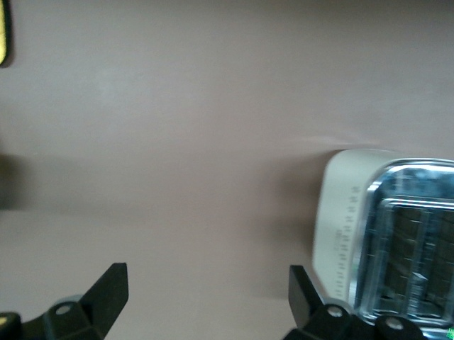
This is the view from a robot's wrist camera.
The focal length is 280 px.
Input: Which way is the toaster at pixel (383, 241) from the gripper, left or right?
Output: right
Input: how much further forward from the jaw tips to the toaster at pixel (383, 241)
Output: about 0.151 m
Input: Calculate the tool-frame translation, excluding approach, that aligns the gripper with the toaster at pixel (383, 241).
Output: right by 0.194 m and down by 0.041 m
